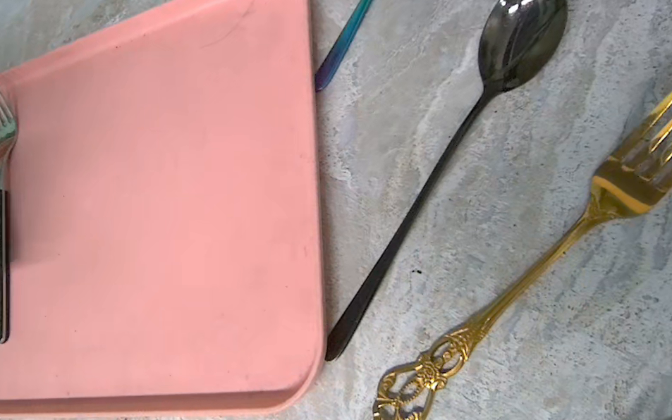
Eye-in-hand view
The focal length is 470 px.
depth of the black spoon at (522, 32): 9 inches
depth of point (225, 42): 12 inches
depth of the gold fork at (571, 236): 9 inches
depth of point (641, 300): 8 inches
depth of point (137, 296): 12 inches
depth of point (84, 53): 13 inches
